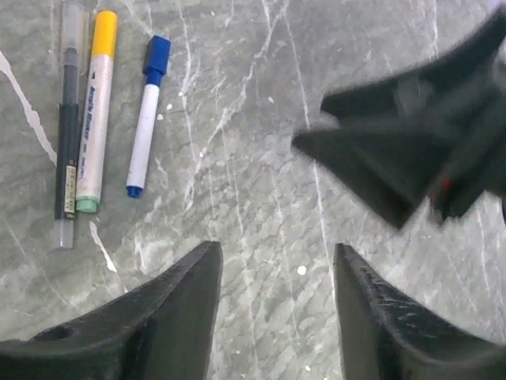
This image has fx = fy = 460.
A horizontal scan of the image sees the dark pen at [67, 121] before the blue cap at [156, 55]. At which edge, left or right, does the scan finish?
right
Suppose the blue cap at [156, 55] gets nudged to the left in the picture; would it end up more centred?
no
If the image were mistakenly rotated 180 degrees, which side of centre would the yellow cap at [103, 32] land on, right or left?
right
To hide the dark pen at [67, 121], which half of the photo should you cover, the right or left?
left
